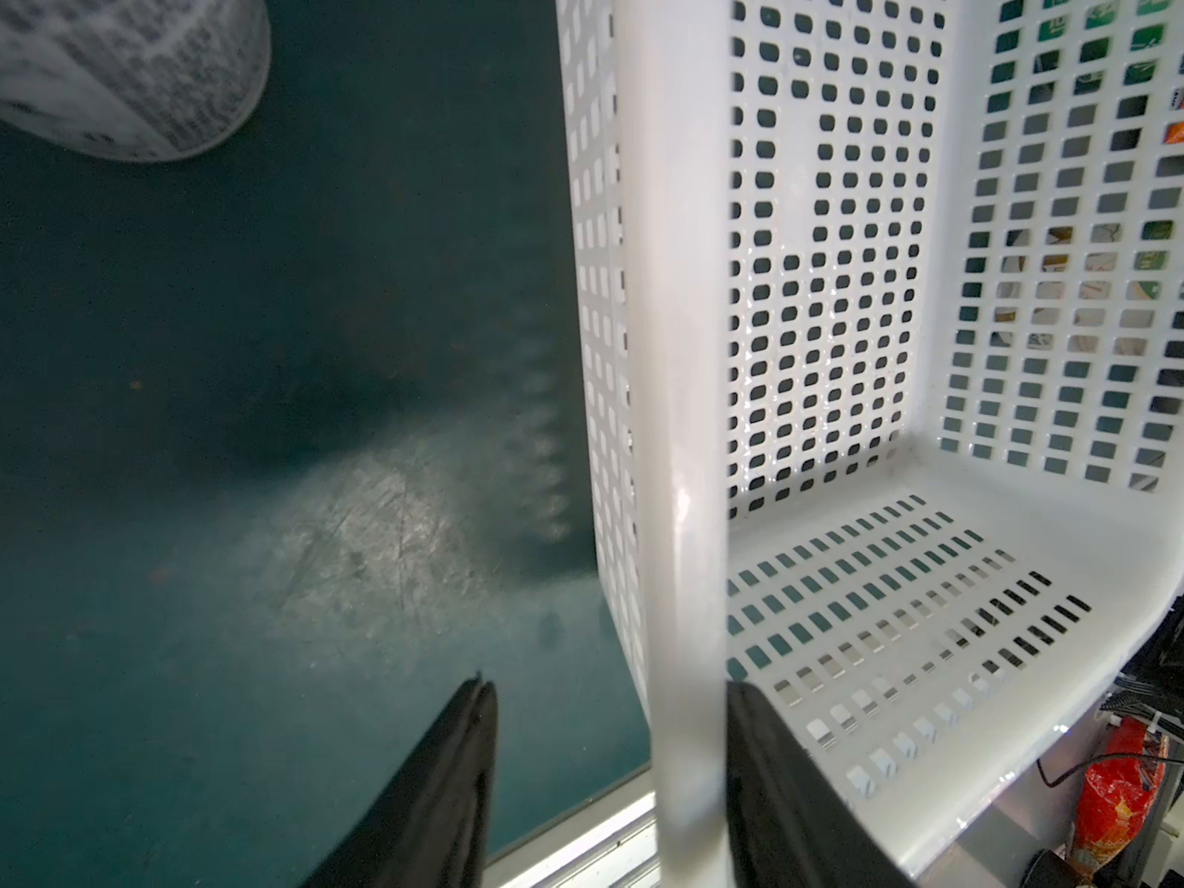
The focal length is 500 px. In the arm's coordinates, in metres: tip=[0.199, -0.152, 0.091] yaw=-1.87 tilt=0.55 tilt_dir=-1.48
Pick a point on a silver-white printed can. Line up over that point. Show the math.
Silver-white printed can: pixel (82, 75)
Going straight down, the gripper lands at: (611, 714)
Offset right in the picture ≈ -0.064 m
Offset up in the picture ≈ 0.101 m
Picture right, in the arm's axes = (cos(yaw), sin(yaw)) = (cos(-1.87), sin(-1.87)) = (-0.295, -0.956)
Picture up, in the arm's axes = (-sin(yaw), cos(yaw)) = (0.956, -0.295)
Move = offset right × picture right + offset up × picture up = -0.064 × (-0.295, -0.956) + 0.101 × (0.956, -0.295) = (0.115, 0.031) m
Goal = tip + move = (0.199, -0.152) + (0.115, 0.031) = (0.314, -0.121) m
Distance to move = √(0.115² + 0.031²) = 0.119 m
Lined up before moving (within 0.02 m)? 0.119 ≥ 0.02, so no
